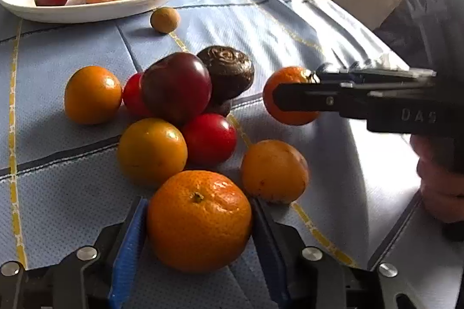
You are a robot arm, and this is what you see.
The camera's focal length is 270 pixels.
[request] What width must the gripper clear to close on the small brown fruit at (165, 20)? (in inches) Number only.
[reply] 1.2
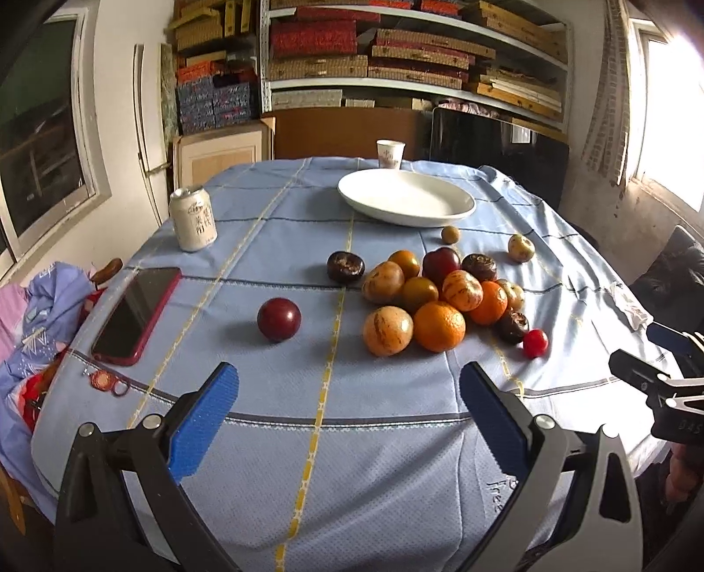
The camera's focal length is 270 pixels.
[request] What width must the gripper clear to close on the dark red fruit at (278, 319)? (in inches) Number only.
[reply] 1.6
